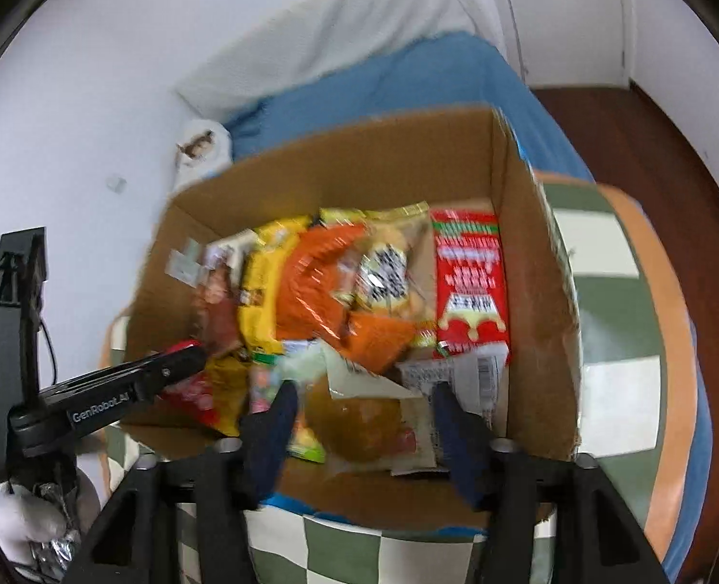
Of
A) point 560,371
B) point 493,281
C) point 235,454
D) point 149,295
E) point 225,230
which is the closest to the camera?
point 235,454

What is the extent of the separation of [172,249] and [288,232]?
0.14 meters

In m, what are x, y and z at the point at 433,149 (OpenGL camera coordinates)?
(0.056, 0.111, -0.207)

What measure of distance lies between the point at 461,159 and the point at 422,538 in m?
0.31

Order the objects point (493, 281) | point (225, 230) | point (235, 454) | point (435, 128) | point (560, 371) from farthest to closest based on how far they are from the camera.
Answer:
point (225, 230), point (493, 281), point (435, 128), point (560, 371), point (235, 454)

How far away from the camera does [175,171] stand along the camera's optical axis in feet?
3.83

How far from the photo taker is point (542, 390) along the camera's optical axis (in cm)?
13.1

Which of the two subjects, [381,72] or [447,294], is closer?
[447,294]

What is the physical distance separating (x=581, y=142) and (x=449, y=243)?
1409 millimetres

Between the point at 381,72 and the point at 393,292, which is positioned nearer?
the point at 393,292

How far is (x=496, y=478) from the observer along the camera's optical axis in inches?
2.41

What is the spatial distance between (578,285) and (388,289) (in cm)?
15.7

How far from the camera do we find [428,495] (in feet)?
0.44

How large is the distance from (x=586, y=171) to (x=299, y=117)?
1051 millimetres

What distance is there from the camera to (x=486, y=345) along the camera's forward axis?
0.19 meters

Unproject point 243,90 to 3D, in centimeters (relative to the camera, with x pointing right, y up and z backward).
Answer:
(-60.9, 106.8, -120.9)

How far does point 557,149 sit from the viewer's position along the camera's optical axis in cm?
56.6

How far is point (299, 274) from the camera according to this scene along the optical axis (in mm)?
190

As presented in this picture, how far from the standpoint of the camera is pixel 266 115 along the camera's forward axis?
1.19m

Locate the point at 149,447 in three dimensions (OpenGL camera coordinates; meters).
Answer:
(-0.158, -0.113, -0.157)

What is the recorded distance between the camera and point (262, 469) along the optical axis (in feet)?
0.22

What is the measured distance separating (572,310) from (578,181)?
251 millimetres

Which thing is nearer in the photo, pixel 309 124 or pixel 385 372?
pixel 385 372
